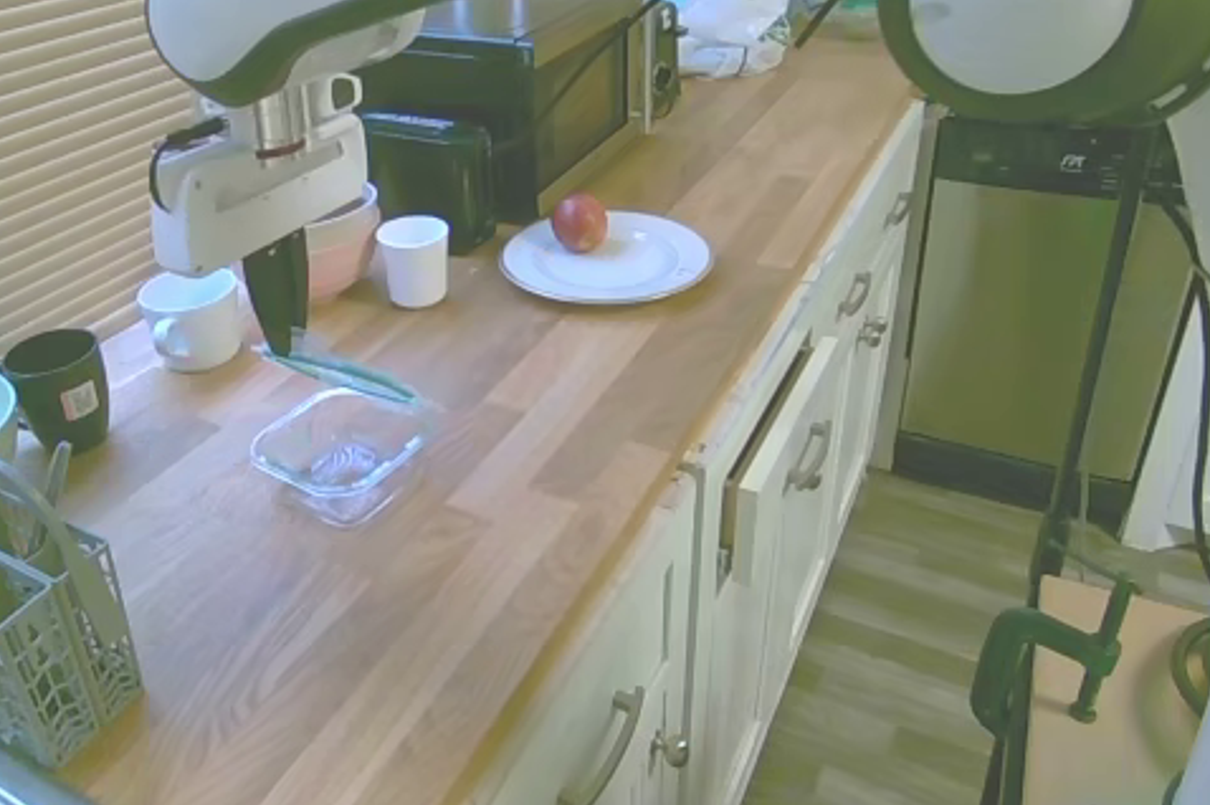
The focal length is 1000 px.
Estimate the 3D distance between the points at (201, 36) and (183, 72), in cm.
3.1
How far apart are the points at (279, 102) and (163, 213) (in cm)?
10.7
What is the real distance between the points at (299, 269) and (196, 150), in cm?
13.9
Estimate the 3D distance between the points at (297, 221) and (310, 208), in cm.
1.5
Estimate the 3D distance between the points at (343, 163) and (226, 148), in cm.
12.3
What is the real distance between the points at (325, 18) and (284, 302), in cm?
30.3
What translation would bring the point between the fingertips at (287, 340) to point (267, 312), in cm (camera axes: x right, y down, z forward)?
-1.2, -2.3, -2.1
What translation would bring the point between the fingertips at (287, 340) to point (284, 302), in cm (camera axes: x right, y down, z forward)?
0.3, -3.0, -2.9
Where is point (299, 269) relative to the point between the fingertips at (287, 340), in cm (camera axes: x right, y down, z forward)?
1.4, -5.6, -2.0
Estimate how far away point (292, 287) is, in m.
0.762
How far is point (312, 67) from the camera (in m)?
0.568
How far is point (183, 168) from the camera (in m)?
0.643
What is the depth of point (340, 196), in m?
0.779
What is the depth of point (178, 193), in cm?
64.2
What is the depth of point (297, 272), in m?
0.762
